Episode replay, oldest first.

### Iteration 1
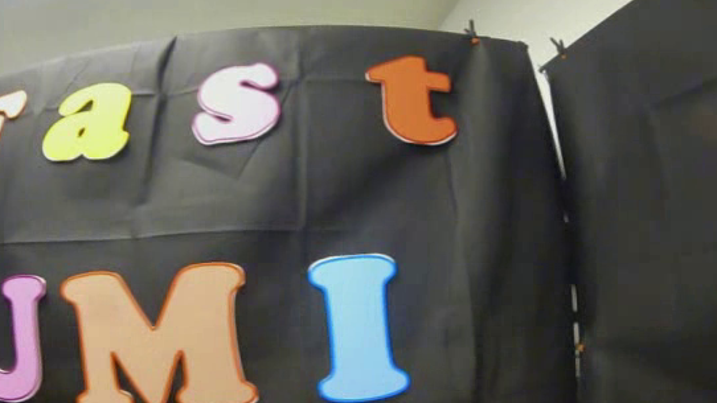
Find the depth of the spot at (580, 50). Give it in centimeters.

107.9

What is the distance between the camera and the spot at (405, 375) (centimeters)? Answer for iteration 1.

71.6

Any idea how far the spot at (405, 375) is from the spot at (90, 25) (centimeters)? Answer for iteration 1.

131.3


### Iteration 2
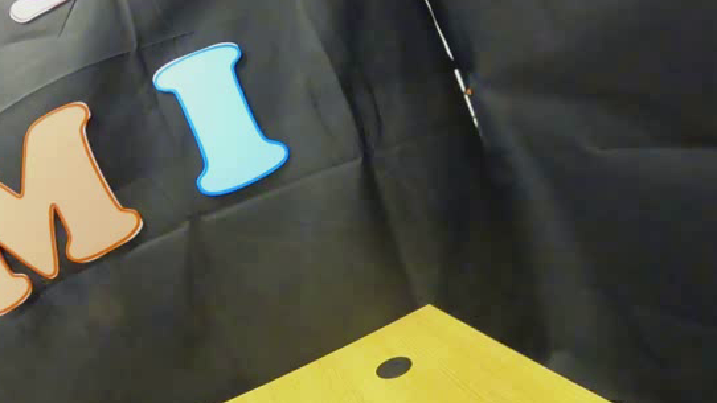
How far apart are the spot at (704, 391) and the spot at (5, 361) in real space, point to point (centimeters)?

132.4

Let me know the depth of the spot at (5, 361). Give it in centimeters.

54.2

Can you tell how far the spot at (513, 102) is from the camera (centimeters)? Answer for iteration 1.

104.8

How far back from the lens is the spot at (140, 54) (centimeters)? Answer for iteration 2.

67.7

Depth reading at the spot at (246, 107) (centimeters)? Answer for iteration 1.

89.9

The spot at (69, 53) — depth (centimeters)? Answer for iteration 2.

62.8

